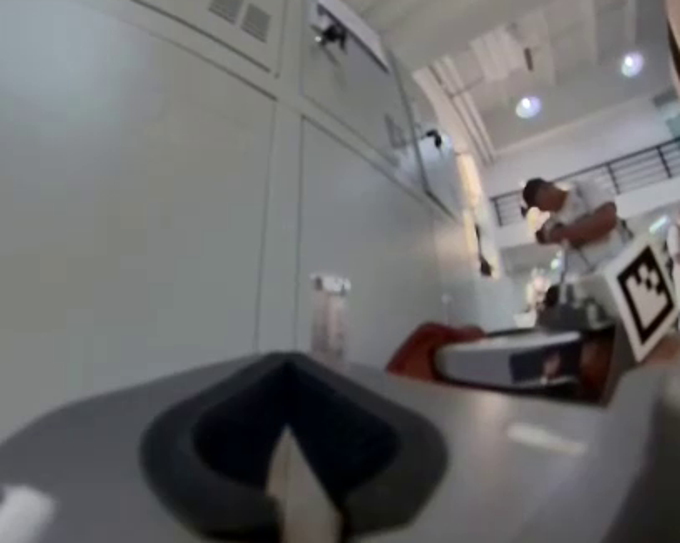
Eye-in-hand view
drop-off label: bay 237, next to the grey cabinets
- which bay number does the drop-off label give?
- the label says bay 237.
- What's the straight distance from the point at (505, 129) over to the point at pixel (418, 355)?
- 7440 mm
- From where this photo was taken, how far away is the point at pixel (418, 355)?
- 182 mm
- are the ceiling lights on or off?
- the ceiling lights are on.
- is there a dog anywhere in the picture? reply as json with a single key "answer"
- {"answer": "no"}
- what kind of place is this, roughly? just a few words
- indoor space with high ceiling
- How much distance separates the camera from the point at (485, 224)?
- 5596 mm
